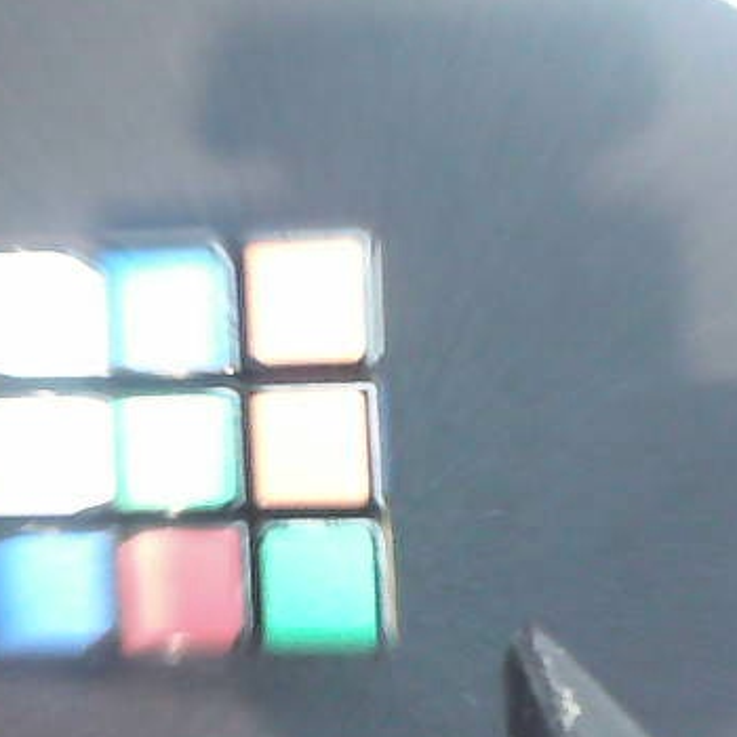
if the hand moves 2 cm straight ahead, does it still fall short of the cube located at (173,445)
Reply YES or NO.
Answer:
YES
